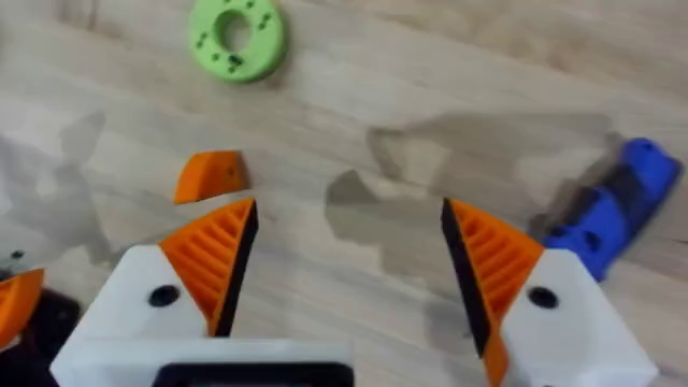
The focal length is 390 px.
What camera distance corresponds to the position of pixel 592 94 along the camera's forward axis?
0.334 meters

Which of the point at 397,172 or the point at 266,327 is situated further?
the point at 266,327

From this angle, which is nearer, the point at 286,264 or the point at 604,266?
the point at 604,266

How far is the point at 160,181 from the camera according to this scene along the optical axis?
40.1 centimetres

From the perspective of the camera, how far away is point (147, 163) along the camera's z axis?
15.79 inches

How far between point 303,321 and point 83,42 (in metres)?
0.359

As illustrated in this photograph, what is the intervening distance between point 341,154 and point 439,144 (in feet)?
0.297

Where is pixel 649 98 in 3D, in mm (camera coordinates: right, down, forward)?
(252, -75, 328)

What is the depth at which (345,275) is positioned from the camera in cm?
38.5

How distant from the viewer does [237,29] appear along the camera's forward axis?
1.207 feet

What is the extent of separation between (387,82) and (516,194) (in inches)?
6.04

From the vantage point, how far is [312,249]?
38.7 centimetres

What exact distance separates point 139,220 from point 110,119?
107 millimetres

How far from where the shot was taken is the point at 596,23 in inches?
12.92

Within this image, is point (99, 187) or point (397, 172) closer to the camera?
point (397, 172)

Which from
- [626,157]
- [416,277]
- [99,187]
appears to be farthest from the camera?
[99,187]

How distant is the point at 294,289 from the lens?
39.5cm

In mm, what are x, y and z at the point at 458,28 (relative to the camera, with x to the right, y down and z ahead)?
(96, -140, 344)

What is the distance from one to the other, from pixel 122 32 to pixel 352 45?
0.230 m

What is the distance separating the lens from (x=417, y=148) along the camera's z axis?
36.0cm

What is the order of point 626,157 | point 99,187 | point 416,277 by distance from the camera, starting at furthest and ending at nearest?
point 99,187 > point 416,277 > point 626,157

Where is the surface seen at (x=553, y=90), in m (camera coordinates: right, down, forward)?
(0.176, -0.084, 0.338)

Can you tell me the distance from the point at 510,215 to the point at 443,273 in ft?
0.265
